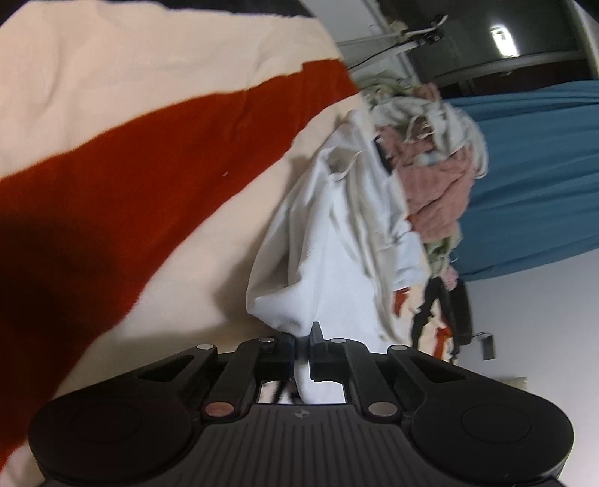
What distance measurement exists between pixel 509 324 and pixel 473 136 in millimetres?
1293

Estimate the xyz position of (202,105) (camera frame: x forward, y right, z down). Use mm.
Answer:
(168, -70, -110)

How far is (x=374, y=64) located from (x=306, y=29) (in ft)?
3.707

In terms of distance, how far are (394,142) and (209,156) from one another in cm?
114.2

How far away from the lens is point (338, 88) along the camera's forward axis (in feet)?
1.426

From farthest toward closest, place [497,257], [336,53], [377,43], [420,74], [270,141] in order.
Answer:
[497,257] → [420,74] → [377,43] → [336,53] → [270,141]

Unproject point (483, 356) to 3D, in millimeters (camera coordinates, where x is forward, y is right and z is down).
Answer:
(1500, 1221, 637)

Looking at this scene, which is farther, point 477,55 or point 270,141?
point 477,55

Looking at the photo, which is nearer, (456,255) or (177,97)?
(177,97)

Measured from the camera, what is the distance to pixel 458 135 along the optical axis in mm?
1046

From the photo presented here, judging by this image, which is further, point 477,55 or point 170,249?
point 477,55

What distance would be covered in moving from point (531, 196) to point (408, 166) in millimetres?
1143

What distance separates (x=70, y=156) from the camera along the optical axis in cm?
9.0

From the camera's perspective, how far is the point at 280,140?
248 millimetres

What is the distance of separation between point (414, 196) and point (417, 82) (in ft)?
2.073

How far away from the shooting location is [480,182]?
150.2 cm

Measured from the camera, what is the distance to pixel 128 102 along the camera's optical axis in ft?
0.384

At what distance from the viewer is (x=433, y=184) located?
1.068 metres

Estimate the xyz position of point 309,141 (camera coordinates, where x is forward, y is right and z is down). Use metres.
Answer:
(0.303, 0.010, -0.137)

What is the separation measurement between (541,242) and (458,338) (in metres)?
1.025

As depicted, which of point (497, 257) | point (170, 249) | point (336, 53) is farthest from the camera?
point (497, 257)

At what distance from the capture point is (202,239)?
0.158m

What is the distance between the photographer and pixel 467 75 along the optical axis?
1201 mm
